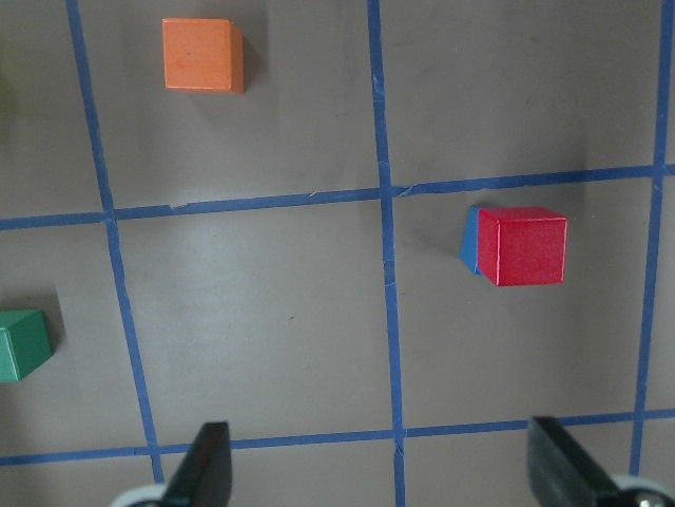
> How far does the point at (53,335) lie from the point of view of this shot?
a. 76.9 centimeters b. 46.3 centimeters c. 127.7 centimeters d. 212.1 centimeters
b
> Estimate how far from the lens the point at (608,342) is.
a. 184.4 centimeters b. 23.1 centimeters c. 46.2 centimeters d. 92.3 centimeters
c
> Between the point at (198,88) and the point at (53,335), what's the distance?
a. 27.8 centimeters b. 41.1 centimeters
a
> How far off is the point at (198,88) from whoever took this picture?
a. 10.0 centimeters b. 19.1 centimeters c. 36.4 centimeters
c
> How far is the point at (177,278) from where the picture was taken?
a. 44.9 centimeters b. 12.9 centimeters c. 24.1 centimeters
a
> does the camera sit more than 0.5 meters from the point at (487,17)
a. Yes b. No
b
